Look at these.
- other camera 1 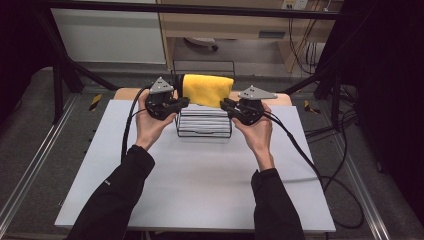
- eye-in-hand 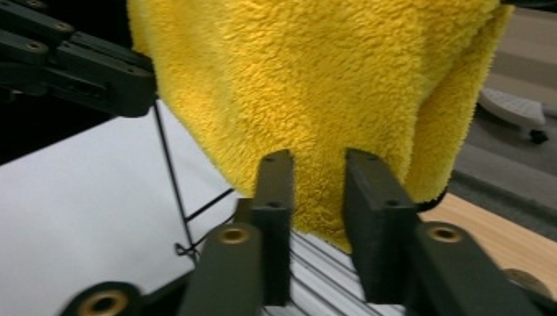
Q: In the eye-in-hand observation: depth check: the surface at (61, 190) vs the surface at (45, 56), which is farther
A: the surface at (61, 190)
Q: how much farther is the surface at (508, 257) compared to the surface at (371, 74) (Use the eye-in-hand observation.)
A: 24.5 cm
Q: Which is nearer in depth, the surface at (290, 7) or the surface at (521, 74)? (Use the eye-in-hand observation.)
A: the surface at (290, 7)
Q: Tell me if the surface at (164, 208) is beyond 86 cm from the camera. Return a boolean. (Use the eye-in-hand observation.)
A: false
